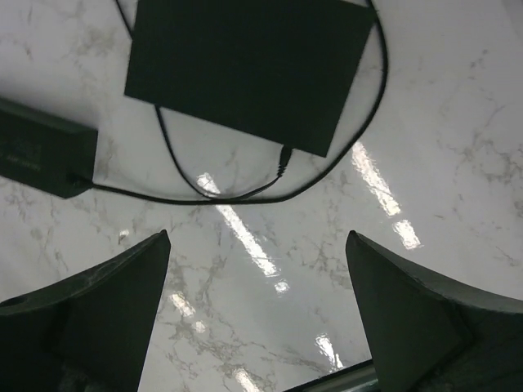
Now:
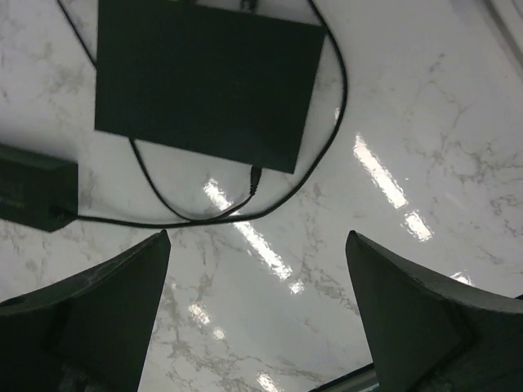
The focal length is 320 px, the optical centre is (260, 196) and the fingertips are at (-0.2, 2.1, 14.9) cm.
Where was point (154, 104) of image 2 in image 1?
[189, 72]
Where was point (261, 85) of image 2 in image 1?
[304, 63]
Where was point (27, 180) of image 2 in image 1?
[46, 142]
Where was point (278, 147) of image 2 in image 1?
[312, 129]
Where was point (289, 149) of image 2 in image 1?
[324, 132]
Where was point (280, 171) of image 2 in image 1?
[312, 154]
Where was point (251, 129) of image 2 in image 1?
[288, 108]
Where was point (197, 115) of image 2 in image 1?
[233, 88]
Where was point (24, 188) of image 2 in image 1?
[41, 150]
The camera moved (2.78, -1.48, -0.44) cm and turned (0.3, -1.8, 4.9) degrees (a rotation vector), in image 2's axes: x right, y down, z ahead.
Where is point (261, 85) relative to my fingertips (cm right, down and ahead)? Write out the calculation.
Match in image 1: (304, 63)
Lens distortion: small
Without the rotation = (304, 63) rotated by (-0.3, 1.8, -4.9) degrees = (303, 61)
Parallax in x = 303 - 261 = 42 px
Pixels from centre = 303 - 260 = 43 px
Depth = (focal length × move right - pixels from centre × move ahead) / parallax = (320 × 2.78 - 43 × (-0.44)) / 42 = (889.6 - (-18.92)) / 42 = 908.52 / 42 = 21.6 cm
Right of the camera = (x - centre x) × depth / focal length = (261 - 260) × 21.6 / 320 = 0.1 cm
Down from the camera = (y - centre y) × depth / focal length = (85 - 196) × 21.6 / 320 = -7.5 cm
Offset = (right, down, depth) - fingertips = (0.1, -7.5, 21.6) - (-0.2, 2.1, 14.9) = (0.3, -9.6, 6.7) cm
If I closed now, would that point be between the fingertips? no
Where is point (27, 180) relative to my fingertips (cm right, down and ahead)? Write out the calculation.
Match in image 1: (46, 142)
Lens distortion: small
Without the rotation = (46, 142) rotated by (-0.3, 1.8, -4.9) degrees = (57, 162)
Parallax in x = 57 - 27 = 30 px
Pixels from centre = 57 - 260 = -203 px
Depth = (focal length × move right - pixels from centre × move ahead) / parallax = (320 × 2.78 - (-203) × (-0.44)) / 30 = (889.6 - 89.32) / 30 = 800.28 / 30 = 26.7 cm
Right of the camera ≈ -19.7 cm
Down from the camera ≈ -1.3 cm
Offset = (right, down, depth) - fingertips = (-19.7, -1.3, 26.7) - (-0.2, 2.1, 14.9) = (-19.5, -3.4, 11.8) cm
If I closed now, would that point be between the fingertips? no
